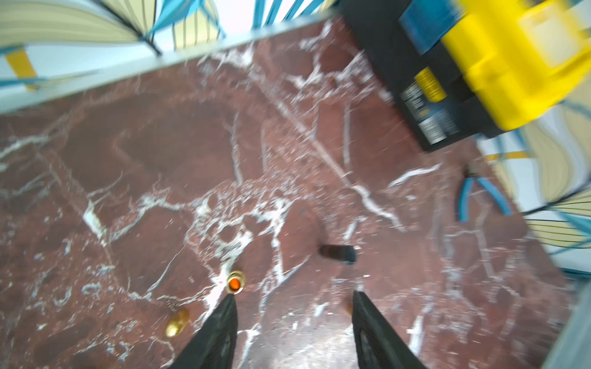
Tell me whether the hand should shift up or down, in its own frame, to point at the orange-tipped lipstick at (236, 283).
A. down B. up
A.
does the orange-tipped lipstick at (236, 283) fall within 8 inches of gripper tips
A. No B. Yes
B.
